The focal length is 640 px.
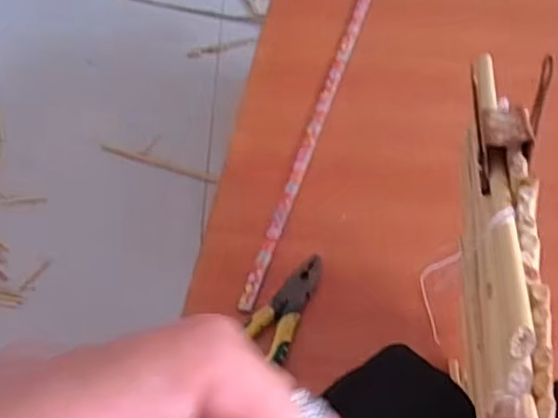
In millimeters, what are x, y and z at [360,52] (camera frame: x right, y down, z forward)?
(132, -253, 1046)

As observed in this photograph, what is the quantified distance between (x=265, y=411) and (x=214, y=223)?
2.012 ft

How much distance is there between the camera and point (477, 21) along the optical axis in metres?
0.972

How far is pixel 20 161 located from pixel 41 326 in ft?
0.974

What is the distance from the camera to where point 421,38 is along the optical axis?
101.7 centimetres

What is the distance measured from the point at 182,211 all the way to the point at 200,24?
0.462 m

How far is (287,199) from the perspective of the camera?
2.438ft

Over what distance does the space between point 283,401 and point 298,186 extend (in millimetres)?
628

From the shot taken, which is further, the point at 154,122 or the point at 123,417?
the point at 154,122

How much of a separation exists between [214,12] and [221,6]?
2.6 centimetres

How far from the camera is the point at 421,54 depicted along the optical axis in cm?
102.4

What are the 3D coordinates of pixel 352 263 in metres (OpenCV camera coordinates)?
(0.080, 0.059, 0.688)

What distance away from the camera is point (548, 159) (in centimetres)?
93.6

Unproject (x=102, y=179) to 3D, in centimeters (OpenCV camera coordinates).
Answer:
(-29.4, -4.8, 109.0)

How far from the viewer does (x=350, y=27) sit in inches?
36.02

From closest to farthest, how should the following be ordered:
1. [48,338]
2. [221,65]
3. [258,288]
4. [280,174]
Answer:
[258,288], [280,174], [48,338], [221,65]

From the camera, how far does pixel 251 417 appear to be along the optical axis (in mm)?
124

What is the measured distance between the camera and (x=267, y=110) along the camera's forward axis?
2.705 ft

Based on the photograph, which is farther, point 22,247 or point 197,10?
point 197,10

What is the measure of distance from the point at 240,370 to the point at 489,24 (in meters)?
0.951

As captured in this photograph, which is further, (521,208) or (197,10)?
(197,10)

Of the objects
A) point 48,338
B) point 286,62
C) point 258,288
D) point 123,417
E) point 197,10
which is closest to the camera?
point 123,417

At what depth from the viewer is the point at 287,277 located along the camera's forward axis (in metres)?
0.676
